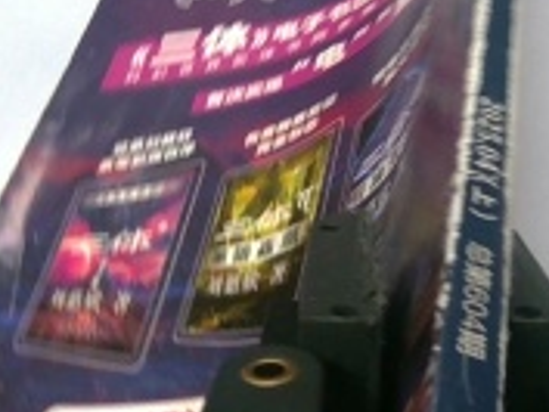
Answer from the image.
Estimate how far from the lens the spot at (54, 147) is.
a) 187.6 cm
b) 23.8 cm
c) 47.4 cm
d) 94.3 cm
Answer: b
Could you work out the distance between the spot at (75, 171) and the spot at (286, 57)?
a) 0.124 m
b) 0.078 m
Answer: b
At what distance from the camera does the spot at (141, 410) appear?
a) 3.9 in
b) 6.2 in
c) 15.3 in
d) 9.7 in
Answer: b
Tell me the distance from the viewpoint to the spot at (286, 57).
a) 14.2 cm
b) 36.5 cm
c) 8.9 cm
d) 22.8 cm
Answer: d
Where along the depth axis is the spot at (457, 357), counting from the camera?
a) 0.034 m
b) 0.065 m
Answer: b
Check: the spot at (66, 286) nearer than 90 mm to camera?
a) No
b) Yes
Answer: a
